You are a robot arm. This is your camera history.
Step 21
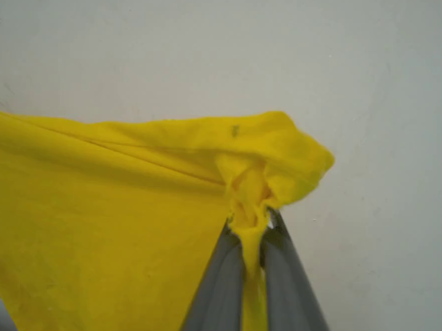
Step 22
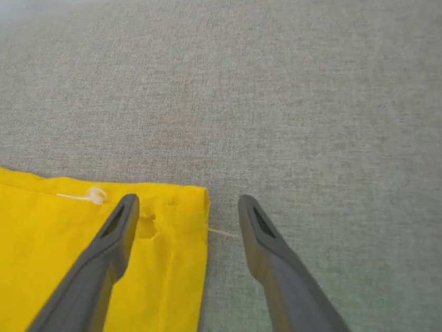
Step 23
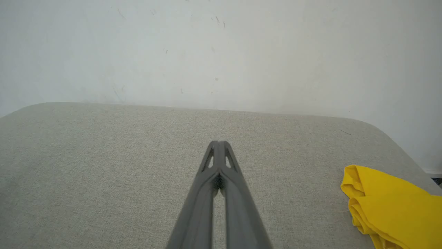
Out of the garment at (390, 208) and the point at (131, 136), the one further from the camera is the point at (131, 136).
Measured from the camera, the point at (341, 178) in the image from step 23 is 25.9 centimetres away.
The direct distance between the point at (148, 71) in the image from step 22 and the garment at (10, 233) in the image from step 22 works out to 13.8 centimetres.
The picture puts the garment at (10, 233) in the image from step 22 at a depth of 14.1 centimetres.
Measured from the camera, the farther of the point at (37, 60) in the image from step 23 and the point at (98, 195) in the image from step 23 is the point at (37, 60) in the image from step 23.
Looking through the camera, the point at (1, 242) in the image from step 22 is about 13.9 centimetres away.
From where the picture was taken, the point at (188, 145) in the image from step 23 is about 31.4 centimetres away.
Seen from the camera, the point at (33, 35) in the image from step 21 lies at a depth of 30.3 centimetres.
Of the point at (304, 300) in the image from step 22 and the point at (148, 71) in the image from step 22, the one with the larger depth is the point at (148, 71) in the image from step 22.
